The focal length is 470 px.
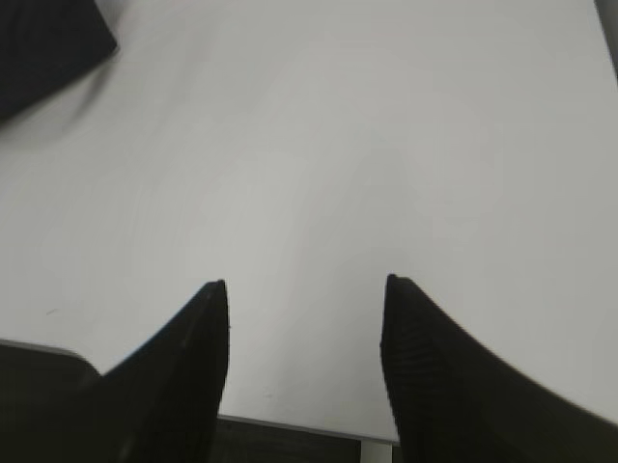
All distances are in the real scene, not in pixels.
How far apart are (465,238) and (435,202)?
4.1 cm

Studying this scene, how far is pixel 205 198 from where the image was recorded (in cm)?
39.8

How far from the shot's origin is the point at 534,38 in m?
0.53

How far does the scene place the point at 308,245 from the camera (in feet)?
1.24

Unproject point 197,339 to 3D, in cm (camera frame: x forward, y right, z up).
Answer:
(8.9, -2.1, -2.3)

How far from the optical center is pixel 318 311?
1.141 ft

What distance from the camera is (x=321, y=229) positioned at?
38.7 cm

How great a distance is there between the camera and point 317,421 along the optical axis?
30.6 cm

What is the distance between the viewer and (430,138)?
445mm

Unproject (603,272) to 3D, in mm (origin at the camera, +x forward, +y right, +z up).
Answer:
(372, 228, -46)

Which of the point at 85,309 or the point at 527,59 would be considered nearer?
the point at 85,309

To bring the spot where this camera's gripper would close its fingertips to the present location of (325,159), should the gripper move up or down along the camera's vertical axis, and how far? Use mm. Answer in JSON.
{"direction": "up", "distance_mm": 74}

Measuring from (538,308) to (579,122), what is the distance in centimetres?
21.1

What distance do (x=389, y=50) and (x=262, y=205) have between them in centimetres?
24.1

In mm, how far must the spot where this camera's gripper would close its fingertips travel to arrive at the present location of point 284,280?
241

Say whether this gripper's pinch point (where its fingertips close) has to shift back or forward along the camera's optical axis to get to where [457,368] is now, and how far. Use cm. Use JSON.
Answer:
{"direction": "back", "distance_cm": 4.2}

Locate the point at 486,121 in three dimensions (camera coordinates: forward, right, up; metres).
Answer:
(0.460, 0.169, 0.090)

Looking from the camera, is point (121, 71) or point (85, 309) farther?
point (121, 71)

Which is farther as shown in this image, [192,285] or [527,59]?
[527,59]

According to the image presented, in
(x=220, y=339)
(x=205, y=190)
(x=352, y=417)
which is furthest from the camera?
(x=205, y=190)

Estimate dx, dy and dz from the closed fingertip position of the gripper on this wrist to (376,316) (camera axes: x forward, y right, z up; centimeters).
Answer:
(22.6, 4.9, -5.0)

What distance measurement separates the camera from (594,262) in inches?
14.81

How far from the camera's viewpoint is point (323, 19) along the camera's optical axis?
538 millimetres

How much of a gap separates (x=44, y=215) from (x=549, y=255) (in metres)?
0.40

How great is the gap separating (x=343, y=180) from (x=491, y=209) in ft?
0.42

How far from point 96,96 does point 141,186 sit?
120mm

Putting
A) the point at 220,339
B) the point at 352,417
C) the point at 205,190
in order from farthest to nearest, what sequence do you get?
the point at 205,190, the point at 352,417, the point at 220,339
